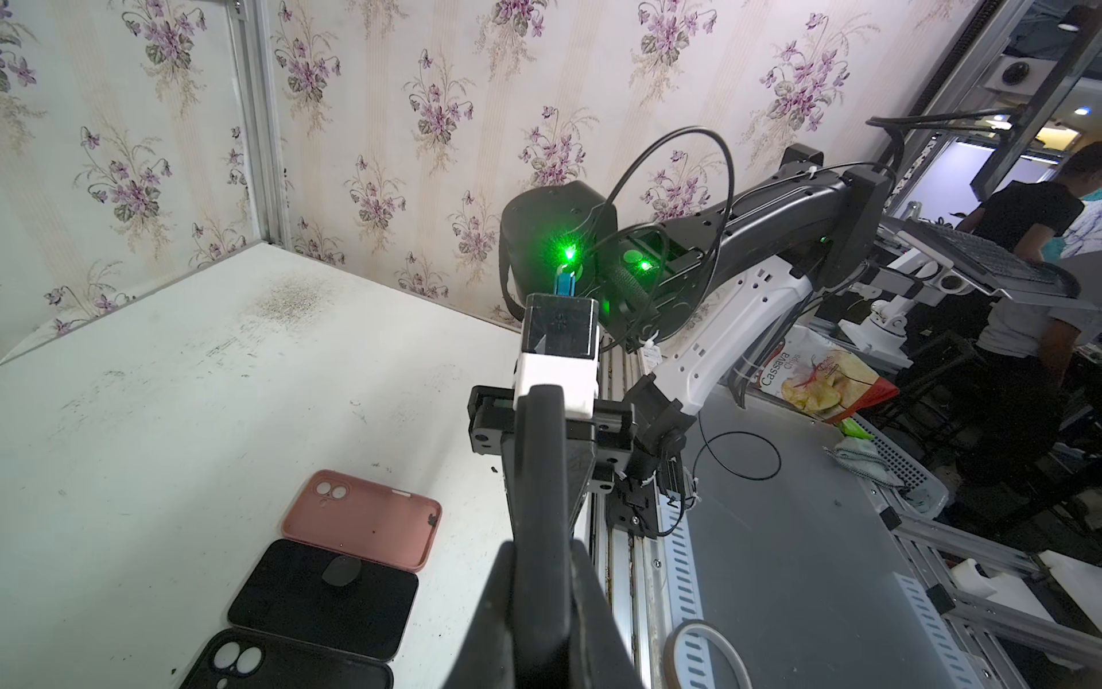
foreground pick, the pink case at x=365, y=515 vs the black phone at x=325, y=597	The black phone.
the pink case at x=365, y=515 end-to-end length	15.4 cm.
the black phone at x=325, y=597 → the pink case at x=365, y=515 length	8.1 cm.
